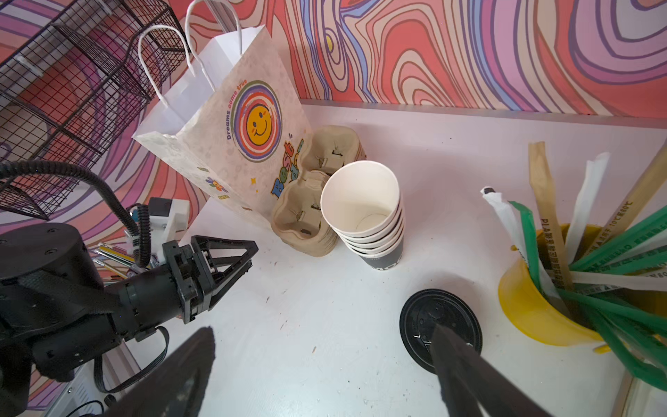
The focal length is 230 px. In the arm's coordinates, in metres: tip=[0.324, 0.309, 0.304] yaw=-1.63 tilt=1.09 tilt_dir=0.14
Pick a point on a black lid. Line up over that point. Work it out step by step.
Black lid: pixel (431, 307)
Spot straight below the gripper: (395, 367)
Error right in the picture ~ 0.061 m
Error up in the picture ~ 0.062 m
Picture right, in the arm's axes = (cos(yaw), sin(yaw)) = (cos(-1.63), sin(-1.63)) = (-0.059, -0.998)
Picture up, in the arm's axes = (-sin(yaw), cos(yaw)) = (0.998, -0.059)
Move = error right * picture right + error up * picture up = 0.061 * (-0.059, -0.998) + 0.062 * (0.998, -0.059) = (0.058, -0.065) m
Goal = tip + move = (0.324, 0.309) + (0.058, -0.065) = (0.382, 0.244) m
Distance to move = sqrt(0.058**2 + (-0.065)**2) = 0.087 m
Lined up before the move (within 0.02 m)? 0.087 >= 0.02, so no
